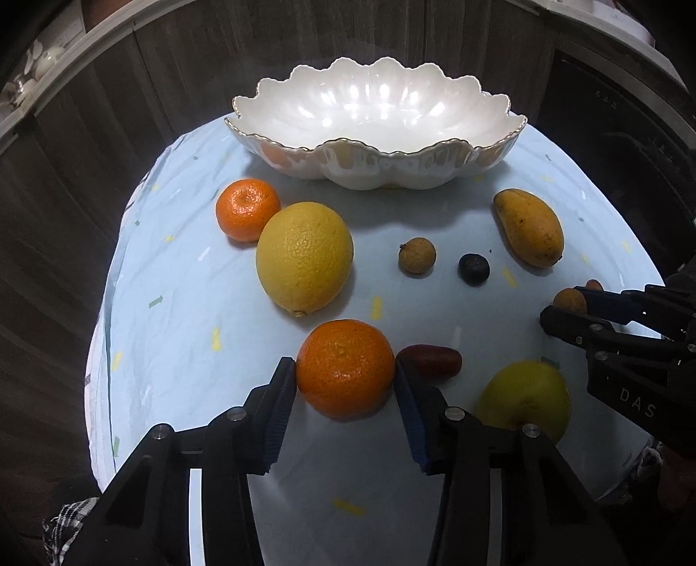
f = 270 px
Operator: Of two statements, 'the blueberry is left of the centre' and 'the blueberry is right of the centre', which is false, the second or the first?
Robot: the first
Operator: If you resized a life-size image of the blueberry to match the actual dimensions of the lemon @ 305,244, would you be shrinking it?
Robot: no
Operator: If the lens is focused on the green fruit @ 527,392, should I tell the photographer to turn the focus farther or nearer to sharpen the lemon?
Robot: farther
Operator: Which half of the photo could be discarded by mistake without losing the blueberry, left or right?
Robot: left
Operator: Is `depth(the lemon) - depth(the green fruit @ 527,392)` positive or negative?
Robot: positive
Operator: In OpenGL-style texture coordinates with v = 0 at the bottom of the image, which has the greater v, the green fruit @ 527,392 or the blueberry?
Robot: the blueberry
